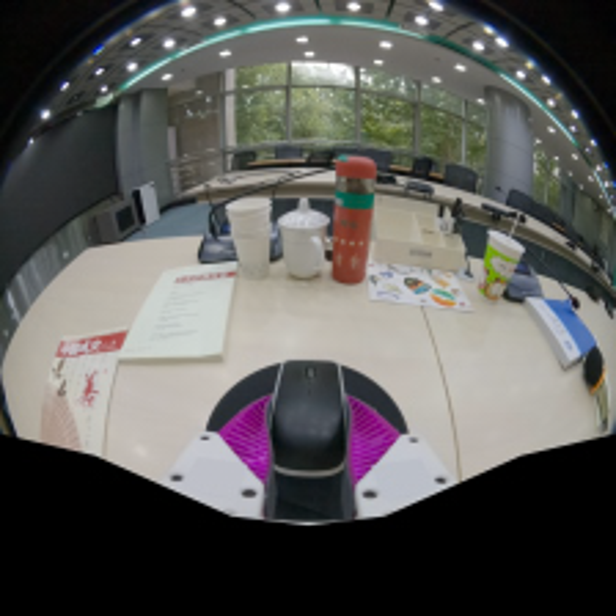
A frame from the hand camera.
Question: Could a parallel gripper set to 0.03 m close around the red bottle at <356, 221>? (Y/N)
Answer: N

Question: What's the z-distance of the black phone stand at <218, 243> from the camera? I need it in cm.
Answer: 52.2 cm

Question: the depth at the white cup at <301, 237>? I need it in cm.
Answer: 38.5 cm

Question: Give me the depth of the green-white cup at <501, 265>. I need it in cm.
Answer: 33.7 cm

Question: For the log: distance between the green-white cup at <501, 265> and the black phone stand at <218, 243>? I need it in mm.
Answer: 607 mm

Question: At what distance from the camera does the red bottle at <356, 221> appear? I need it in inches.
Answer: 14.4 in

